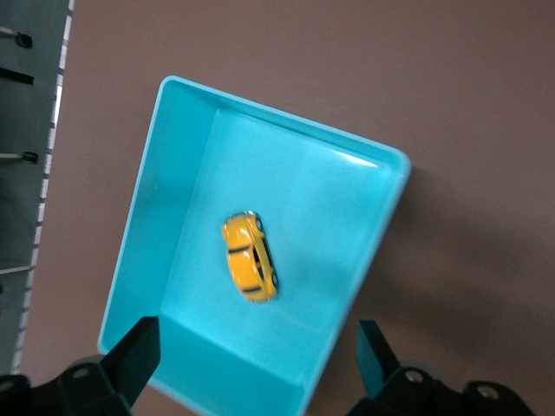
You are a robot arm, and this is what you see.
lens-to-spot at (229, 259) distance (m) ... 0.39
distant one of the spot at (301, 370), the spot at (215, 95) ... spot at (301, 370)
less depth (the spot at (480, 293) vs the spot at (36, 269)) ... spot at (480, 293)
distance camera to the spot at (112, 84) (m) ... 0.45
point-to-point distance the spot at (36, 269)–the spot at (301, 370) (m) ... 0.45
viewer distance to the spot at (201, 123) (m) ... 0.40
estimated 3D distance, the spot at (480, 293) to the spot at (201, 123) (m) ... 0.36
